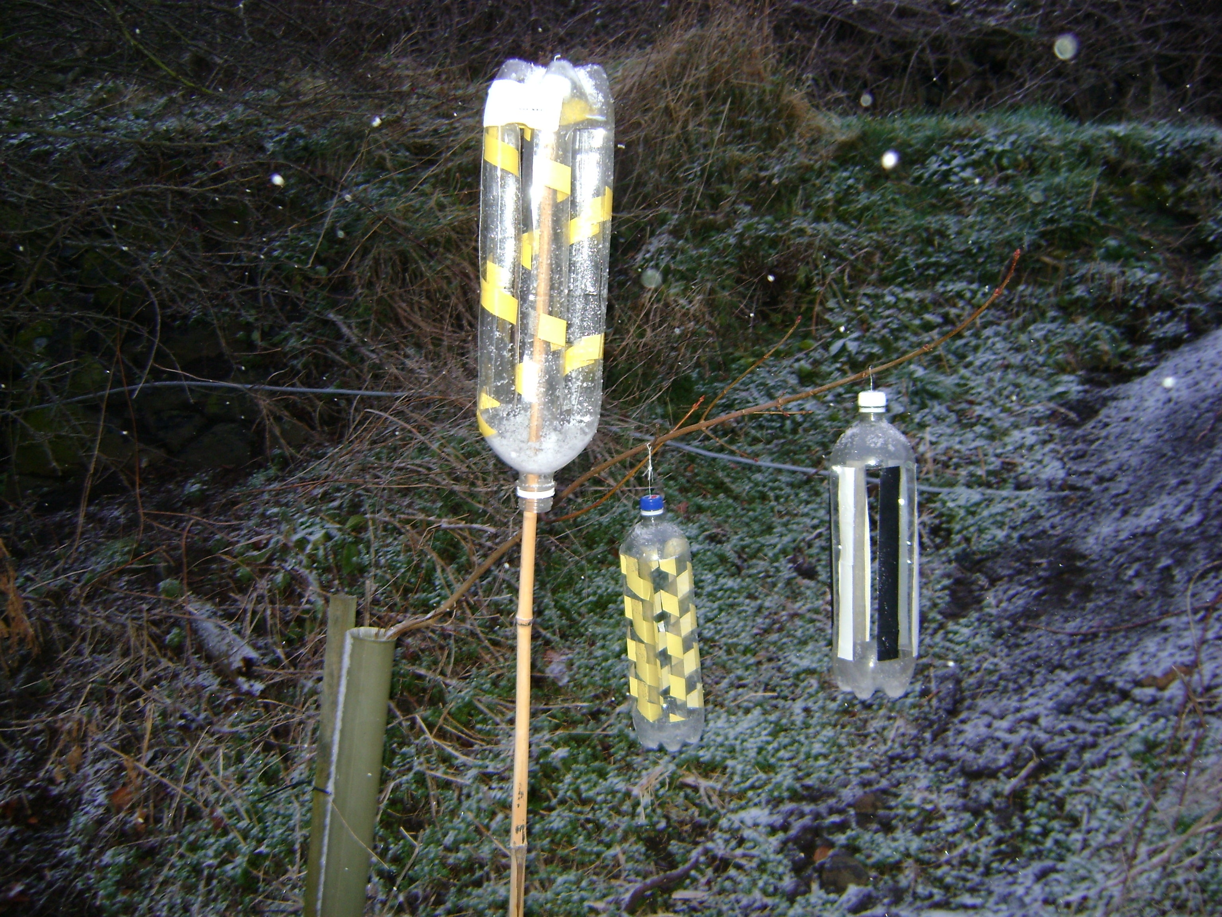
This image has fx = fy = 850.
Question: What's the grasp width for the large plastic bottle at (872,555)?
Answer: roughly 9.6 centimetres

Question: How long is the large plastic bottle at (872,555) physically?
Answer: roughly 33.6 centimetres

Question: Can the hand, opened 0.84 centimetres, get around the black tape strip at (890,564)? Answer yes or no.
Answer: no

